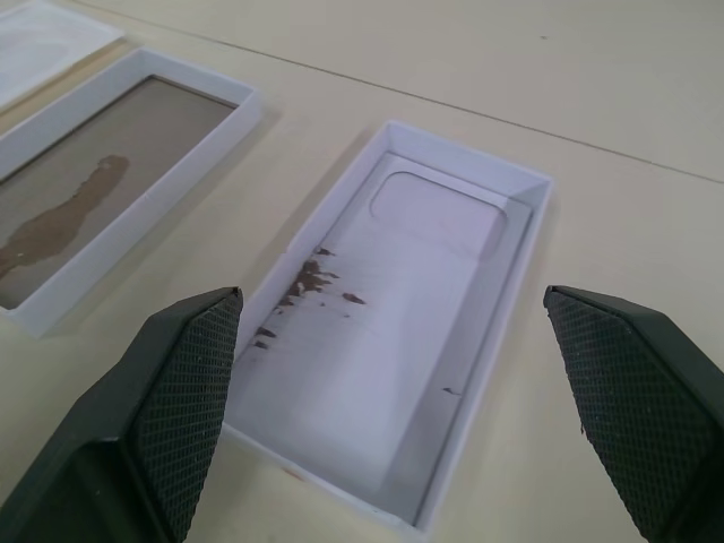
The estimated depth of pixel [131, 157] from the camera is 24.6 cm.
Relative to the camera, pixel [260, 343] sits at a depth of 18.9 cm.
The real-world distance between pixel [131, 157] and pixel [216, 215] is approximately 7.0 cm.
